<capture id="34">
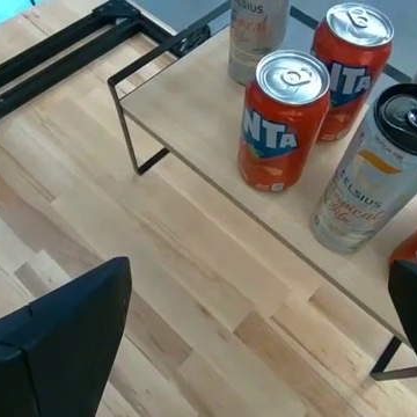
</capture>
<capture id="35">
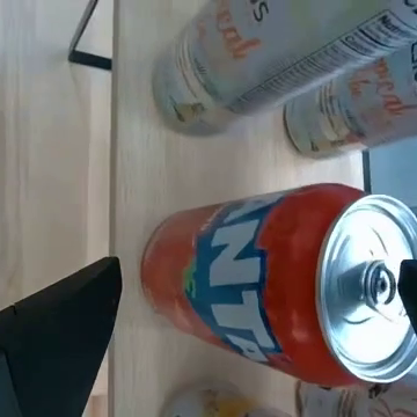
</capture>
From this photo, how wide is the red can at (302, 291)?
5.6 centimeters
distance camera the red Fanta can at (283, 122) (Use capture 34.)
27.4 centimeters
